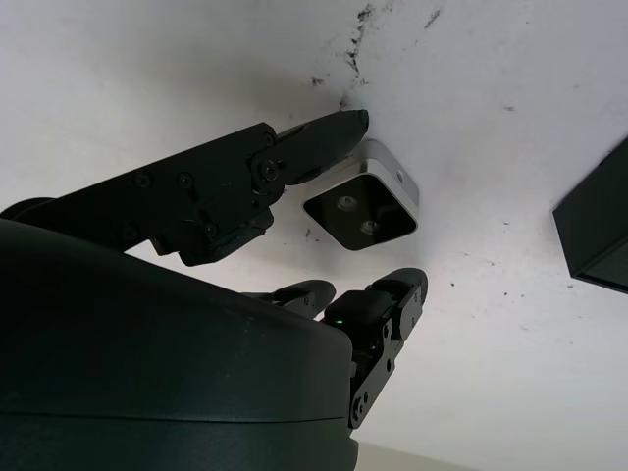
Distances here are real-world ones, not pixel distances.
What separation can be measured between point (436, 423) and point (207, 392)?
0.45 metres

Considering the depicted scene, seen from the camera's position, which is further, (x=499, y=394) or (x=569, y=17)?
(x=499, y=394)

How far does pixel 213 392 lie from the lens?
6.3 centimetres

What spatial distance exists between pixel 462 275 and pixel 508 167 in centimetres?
7.9

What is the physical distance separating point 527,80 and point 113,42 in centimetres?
15.9

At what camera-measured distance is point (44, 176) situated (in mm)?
229

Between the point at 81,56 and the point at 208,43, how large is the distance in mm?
61

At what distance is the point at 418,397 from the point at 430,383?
0.146ft

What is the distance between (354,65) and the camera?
140mm

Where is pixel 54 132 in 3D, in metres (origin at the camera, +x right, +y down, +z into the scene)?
(-0.140, -0.054, 0.200)

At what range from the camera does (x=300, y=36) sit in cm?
13.7

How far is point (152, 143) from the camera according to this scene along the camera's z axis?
0.629 feet

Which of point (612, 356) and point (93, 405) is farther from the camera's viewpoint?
point (612, 356)

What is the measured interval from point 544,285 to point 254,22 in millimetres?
195

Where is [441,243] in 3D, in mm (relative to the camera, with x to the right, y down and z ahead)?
(63, 4, 204)

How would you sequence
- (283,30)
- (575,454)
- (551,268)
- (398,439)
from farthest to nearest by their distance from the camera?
1. (398,439)
2. (575,454)
3. (551,268)
4. (283,30)

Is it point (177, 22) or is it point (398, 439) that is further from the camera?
point (398, 439)

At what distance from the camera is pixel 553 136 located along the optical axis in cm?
14.5

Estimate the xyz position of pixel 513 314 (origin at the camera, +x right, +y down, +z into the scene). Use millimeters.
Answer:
(120, 49, 240)

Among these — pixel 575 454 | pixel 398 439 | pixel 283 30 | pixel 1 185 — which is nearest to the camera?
pixel 283 30

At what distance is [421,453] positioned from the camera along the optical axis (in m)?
0.56

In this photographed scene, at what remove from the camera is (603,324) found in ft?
0.75

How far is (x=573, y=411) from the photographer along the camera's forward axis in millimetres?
339
